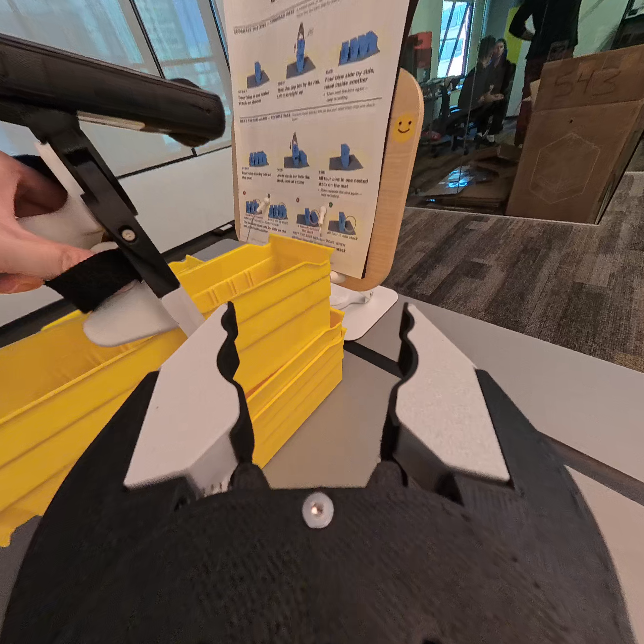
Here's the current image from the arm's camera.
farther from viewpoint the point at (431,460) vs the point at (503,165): The point at (503,165)
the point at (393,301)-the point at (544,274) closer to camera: The point at (393,301)
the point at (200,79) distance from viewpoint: 2.62 meters
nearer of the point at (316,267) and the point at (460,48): The point at (316,267)
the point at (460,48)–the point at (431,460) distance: 6.41 meters
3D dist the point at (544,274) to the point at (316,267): 1.93 meters
